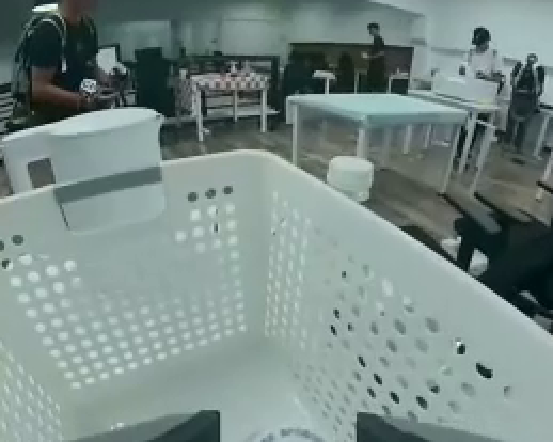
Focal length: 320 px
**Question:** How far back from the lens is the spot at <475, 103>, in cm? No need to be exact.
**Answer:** 290 centimetres

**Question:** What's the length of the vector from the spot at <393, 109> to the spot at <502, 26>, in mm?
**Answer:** 4643 millimetres

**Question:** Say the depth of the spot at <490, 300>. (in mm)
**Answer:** 116 millimetres

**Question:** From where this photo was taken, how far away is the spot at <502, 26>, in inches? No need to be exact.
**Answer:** 174 inches

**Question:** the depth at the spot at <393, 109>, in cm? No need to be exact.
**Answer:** 205 centimetres

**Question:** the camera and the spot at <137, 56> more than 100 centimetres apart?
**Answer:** Yep

